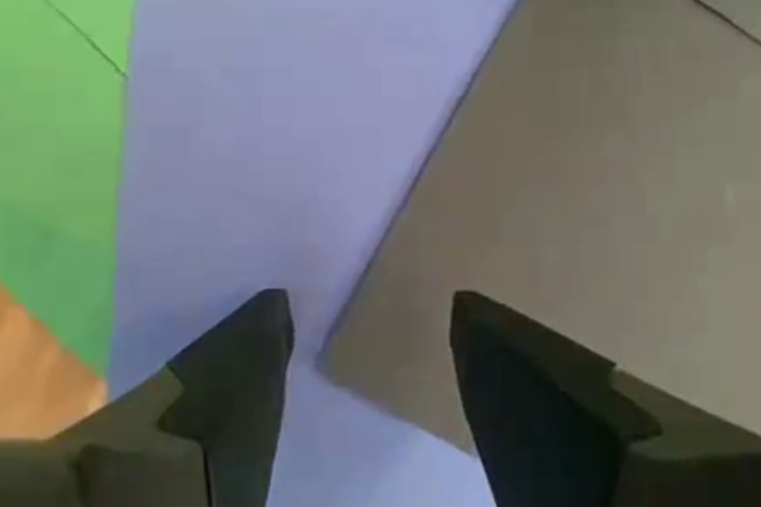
the black sheet at (x=695, y=206) gripper-relative location (inches): right: 3.3, up: 0.3 and forward: 1.8
sideways and up-down TCP shift to the blue sheet at (x=286, y=110) (inches): left: 0.7 and up: 1.5
fingertips to the blue sheet at (x=286, y=110) along approach axis (inches): 0.5
